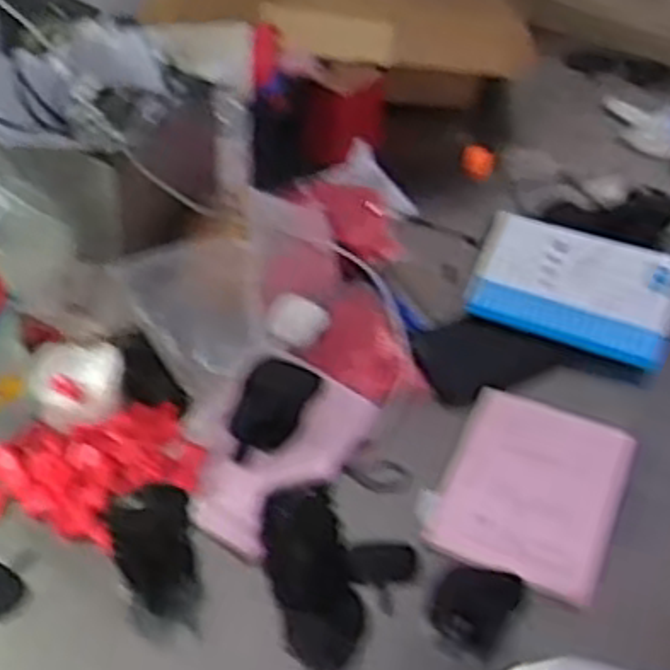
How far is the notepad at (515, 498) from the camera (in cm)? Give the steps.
Opposite edges: (447, 465), (613, 528)
Physical size ≈ 14.5 cm
Apparent size = √((613 − 447)² + (528 − 465)²) = 178 px
Focal length ≈ 1020 px
Depth = focal length × physical size / apparent size = 1020 × 14.5 / 178 = 83.1 cm
